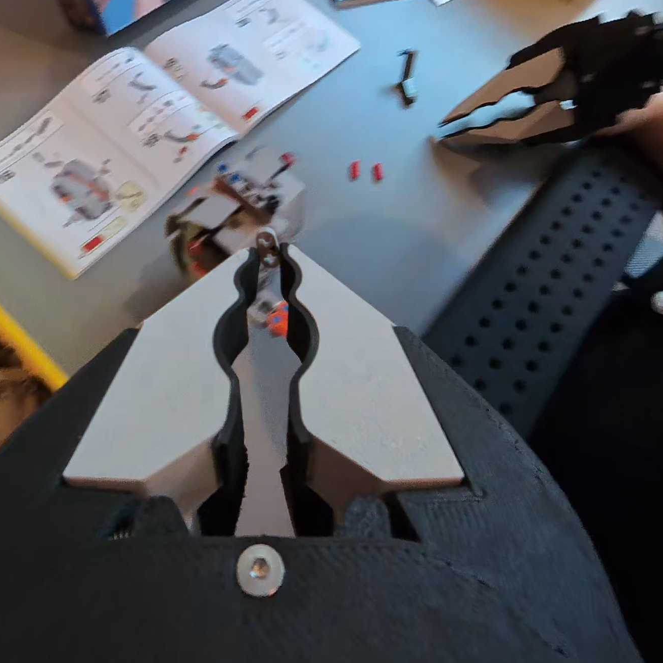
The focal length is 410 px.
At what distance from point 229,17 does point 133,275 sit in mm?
286

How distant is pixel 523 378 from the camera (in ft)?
1.11

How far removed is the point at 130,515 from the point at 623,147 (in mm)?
547

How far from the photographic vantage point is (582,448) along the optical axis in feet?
1.05

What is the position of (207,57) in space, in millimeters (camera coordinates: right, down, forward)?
(-114, -253, 334)

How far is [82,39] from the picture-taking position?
1.014 ft

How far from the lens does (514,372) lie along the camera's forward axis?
33.8 cm

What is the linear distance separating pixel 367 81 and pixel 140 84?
223mm

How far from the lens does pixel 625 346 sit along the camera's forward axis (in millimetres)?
350

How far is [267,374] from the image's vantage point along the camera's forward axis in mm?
298

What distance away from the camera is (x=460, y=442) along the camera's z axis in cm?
7.6

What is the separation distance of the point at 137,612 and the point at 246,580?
13mm

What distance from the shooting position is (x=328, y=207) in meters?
0.35

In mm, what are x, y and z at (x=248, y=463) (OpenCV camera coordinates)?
(-59, 86, 280)

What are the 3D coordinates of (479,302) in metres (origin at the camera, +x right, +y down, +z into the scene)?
(0.114, -0.027, 0.346)

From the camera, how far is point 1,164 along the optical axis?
264 millimetres
